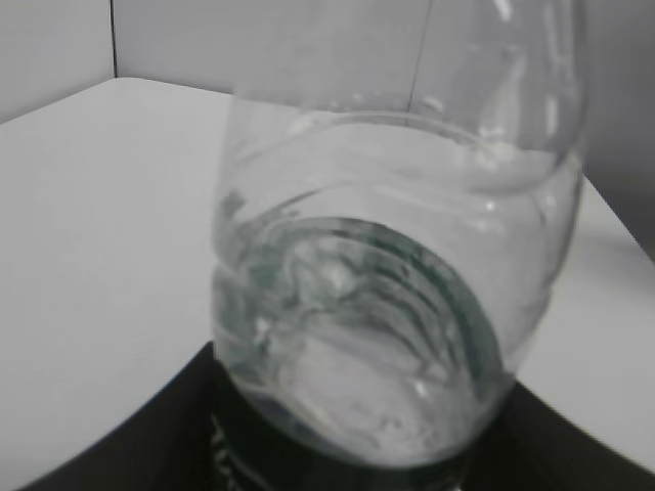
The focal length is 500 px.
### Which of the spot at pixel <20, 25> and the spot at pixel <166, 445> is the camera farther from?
spot at pixel <20, 25>

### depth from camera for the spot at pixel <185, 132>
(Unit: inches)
20

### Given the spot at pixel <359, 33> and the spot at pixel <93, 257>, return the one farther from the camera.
spot at pixel <359, 33>

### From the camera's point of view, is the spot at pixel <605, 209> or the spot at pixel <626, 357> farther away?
spot at pixel <605, 209>

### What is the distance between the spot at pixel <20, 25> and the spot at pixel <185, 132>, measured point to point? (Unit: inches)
7

